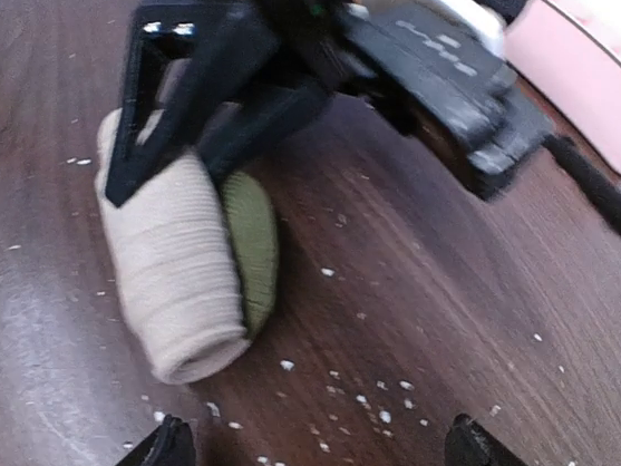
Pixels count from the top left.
Input: Which is the closer of the two, the point at (321, 212) or the point at (195, 46)?
Output: The point at (195, 46) is closer to the camera.
Input: Please compare the point at (161, 31) and the point at (464, 370) and say which is nearer to the camera.
Output: The point at (161, 31) is nearer the lens.
Input: Distance of the point at (94, 426) relative to the point at (321, 212)?
Output: Looks like 125 millimeters.
Input: Tell me how far it is between the point at (464, 370) and the point at (25, 349).
Output: I'd say 171 millimeters.
Input: In the actual world, the point at (109, 443) is how far from the point at (195, 46)?
Output: I get 127 millimeters.
Input: Tell me the distance from the viewpoint to the point at (109, 443).
Output: 99 millimeters or so.
